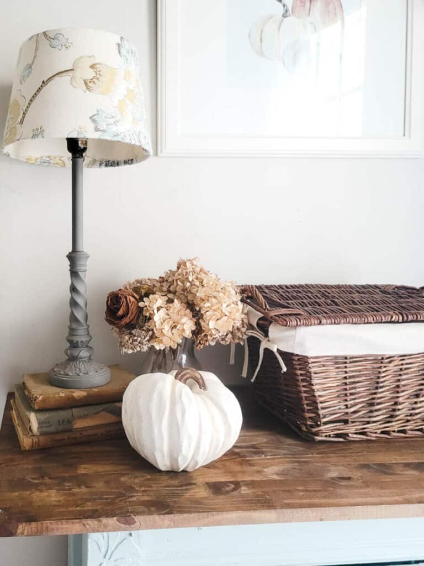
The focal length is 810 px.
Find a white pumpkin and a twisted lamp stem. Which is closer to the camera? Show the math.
White pumpkin: at (181, 418), depth ≈ 103.2 cm
Twisted lamp stem: at (78, 301), depth ≈ 123.2 cm
Comparison: 103.2 < 123.2
Closer: white pumpkin
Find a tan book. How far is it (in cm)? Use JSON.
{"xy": [63, 436], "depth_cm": 115.1}
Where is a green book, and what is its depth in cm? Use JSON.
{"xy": [64, 416], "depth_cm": 115.4}
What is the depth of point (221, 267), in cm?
144.5
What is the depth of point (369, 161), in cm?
147.0
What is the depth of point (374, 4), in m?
1.441
